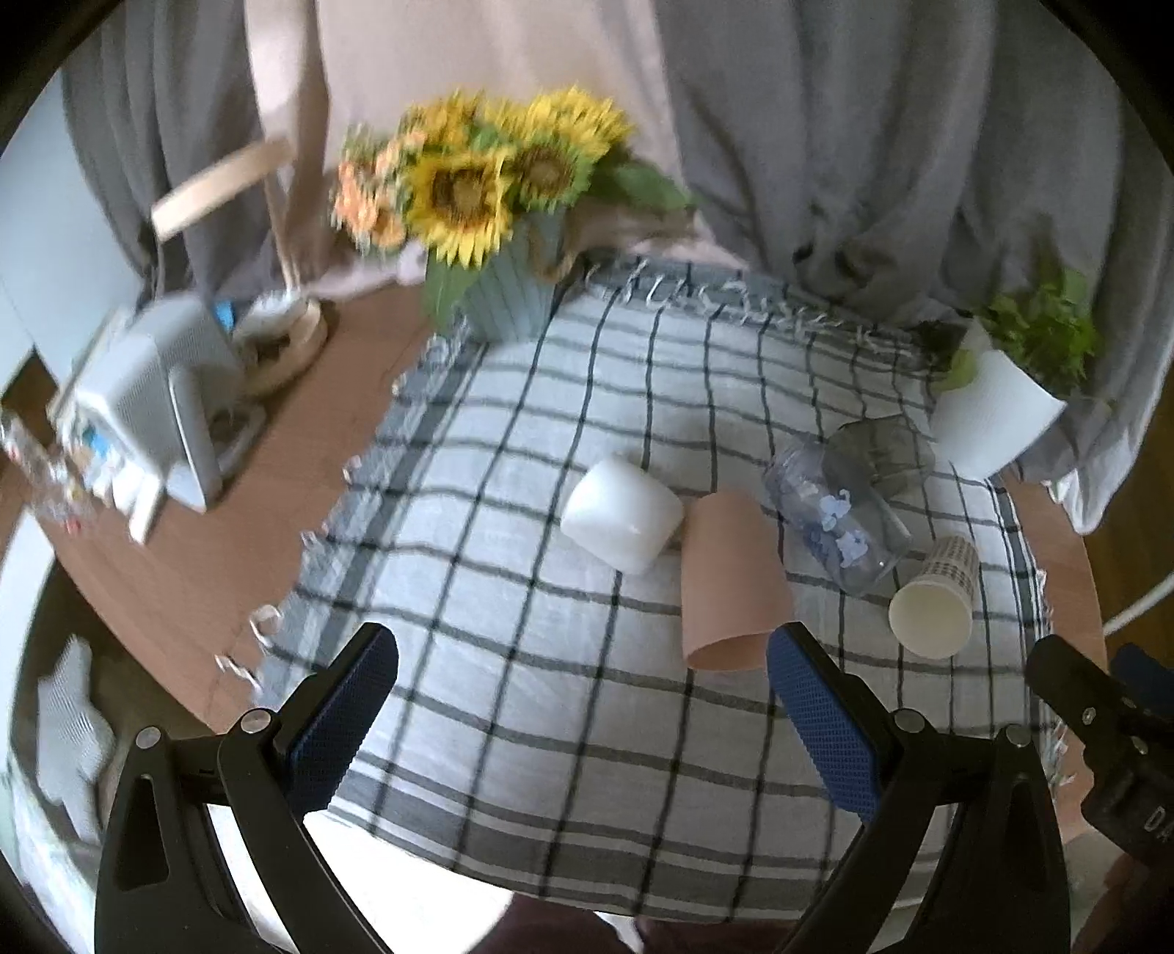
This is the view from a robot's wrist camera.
- Relative to the camera, where is the white cup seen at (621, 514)? Axes are x right, y down, z forward; units are centimetres.
= (2.5, 1.0, 27.7)
